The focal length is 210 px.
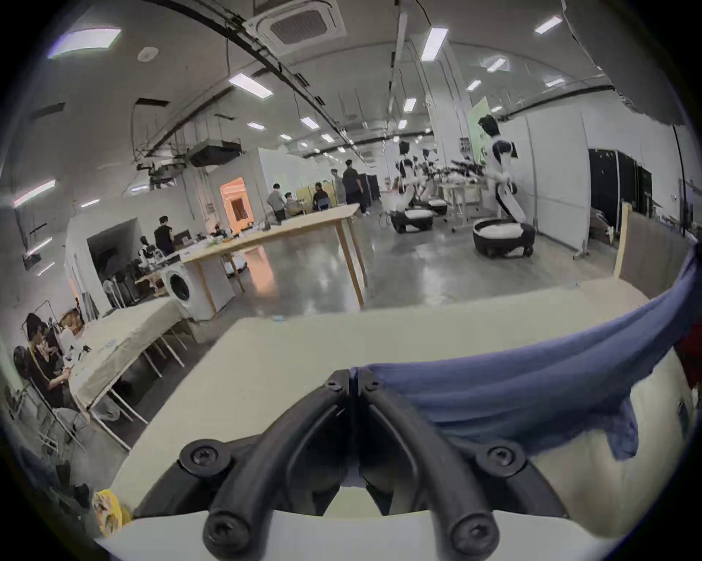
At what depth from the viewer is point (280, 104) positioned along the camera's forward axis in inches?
179.30

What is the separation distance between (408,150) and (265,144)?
5.502 m

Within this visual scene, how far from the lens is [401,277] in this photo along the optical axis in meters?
2.023

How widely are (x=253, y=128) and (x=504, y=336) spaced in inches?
312.25

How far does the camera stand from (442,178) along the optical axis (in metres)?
3.532

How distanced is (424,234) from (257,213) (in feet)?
17.473

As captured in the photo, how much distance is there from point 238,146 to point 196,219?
9.263 ft

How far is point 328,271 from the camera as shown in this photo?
8.699ft

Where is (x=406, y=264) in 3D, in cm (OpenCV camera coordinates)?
(61.7, -18.0, 226.0)

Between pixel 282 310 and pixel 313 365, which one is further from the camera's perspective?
pixel 282 310

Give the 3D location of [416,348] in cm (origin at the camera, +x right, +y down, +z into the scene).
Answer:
(18.7, 19.4, 55.5)

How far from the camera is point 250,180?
5621 millimetres

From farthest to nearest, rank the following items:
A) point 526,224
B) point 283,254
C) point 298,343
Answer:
1. point 283,254
2. point 526,224
3. point 298,343

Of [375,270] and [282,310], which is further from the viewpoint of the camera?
[375,270]

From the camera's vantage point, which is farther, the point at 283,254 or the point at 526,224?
the point at 283,254

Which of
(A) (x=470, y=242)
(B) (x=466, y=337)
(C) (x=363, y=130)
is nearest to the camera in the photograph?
(B) (x=466, y=337)

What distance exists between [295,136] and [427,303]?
23.907 feet

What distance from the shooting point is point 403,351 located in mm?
564

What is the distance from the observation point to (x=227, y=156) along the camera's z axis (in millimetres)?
5072

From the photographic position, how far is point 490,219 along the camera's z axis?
1.948 m

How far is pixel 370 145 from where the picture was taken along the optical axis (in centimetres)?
588.1

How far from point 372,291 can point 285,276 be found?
4.833 feet

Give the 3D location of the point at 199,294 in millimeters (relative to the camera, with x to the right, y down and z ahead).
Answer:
(-1641, 149, 1856)
